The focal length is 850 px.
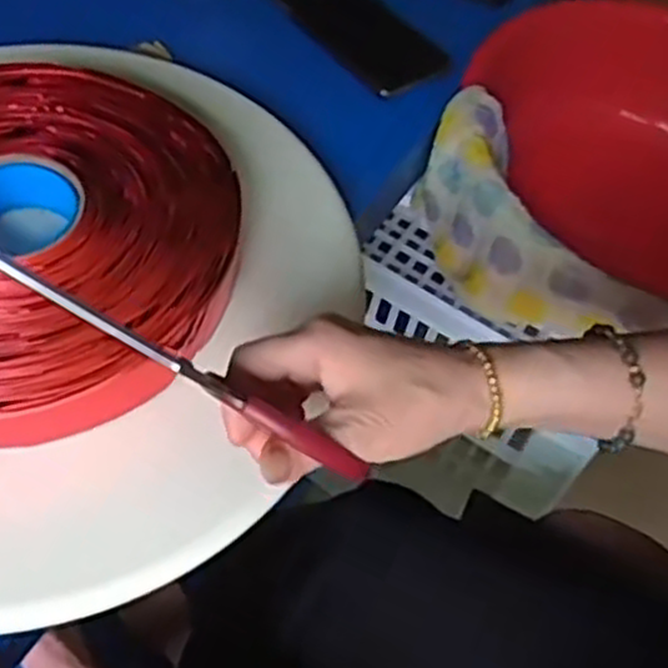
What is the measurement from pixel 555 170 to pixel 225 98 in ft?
1.38

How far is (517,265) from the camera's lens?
0.60 meters

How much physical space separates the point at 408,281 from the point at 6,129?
34.5 cm

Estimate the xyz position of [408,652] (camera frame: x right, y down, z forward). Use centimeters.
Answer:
(4.4, 19.4, 56.7)

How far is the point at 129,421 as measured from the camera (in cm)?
44.6

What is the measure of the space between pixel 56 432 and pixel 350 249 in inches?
8.36

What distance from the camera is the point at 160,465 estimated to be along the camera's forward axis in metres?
0.44

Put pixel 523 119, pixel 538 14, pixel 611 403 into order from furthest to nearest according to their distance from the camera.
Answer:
1. pixel 523 119
2. pixel 538 14
3. pixel 611 403

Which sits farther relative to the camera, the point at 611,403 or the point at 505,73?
the point at 505,73

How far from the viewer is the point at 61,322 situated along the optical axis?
43.6 centimetres

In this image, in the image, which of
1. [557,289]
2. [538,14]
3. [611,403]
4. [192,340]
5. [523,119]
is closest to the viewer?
[611,403]

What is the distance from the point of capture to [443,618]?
57.7cm

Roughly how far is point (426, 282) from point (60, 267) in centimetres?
35.1

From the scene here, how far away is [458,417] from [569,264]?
245mm

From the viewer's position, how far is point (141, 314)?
44.4cm

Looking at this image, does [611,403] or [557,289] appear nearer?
[611,403]

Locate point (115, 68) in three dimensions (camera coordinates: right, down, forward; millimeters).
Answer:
(-161, -195, 591)

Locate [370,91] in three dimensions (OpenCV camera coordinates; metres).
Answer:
(0.028, -0.191, 0.650)

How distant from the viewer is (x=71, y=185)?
492 millimetres

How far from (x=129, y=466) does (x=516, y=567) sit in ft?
0.93

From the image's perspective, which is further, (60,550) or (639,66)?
(639,66)

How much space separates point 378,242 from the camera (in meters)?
0.74

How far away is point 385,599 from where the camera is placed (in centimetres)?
58.7
